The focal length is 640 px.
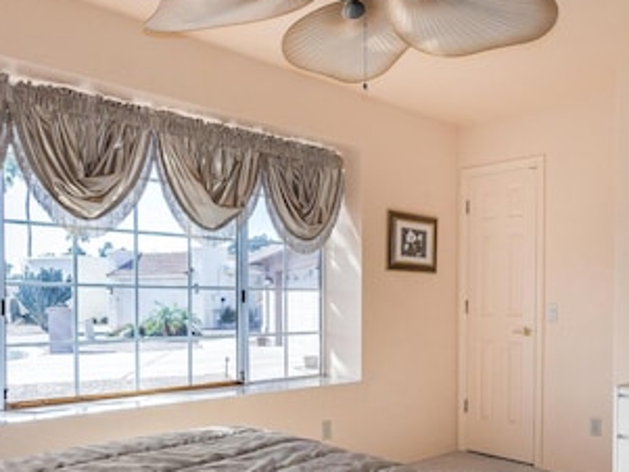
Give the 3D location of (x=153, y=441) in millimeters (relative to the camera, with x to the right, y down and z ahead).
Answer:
(-524, 701, 2267)

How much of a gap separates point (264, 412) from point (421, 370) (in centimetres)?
128

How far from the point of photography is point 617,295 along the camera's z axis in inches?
133

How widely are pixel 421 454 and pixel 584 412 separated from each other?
4.02 feet

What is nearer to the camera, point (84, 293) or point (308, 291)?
point (84, 293)

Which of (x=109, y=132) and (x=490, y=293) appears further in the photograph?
(x=490, y=293)

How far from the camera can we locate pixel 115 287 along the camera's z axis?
144 inches

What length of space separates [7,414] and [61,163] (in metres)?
1.16

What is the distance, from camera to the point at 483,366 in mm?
4549

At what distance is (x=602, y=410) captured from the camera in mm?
3736

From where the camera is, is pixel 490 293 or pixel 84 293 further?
pixel 490 293

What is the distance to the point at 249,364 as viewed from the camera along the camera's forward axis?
4032mm

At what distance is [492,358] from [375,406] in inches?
37.8

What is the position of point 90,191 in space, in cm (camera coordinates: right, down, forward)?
(-100, -18, 335)

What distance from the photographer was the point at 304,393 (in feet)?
12.8

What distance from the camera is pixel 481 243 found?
4.64 meters

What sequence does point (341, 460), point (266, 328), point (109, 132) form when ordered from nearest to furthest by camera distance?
1. point (341, 460)
2. point (109, 132)
3. point (266, 328)

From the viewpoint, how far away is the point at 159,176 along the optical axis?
3659mm

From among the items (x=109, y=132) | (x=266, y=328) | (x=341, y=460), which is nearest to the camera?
(x=341, y=460)

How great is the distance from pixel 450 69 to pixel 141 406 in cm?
246

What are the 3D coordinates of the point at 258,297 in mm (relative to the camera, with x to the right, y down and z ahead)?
(-321, 394, 4125)

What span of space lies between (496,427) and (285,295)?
1.78 m

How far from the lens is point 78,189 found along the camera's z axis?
3323 millimetres
